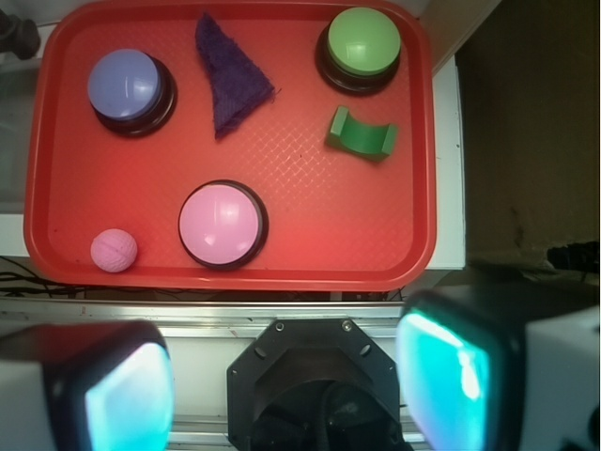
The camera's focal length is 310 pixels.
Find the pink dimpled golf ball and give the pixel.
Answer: (115,250)
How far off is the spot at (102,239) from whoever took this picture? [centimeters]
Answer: Roughly 27.3 centimetres from the viewpoint.
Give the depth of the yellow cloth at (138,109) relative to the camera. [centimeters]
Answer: I don't see the yellow cloth anywhere in the frame.
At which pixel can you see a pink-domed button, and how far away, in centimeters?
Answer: (223,225), 27.4 centimetres
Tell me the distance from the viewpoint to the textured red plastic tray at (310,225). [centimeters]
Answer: About 30.3 centimetres.
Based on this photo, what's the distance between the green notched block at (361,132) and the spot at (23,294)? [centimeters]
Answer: About 37.4 centimetres.
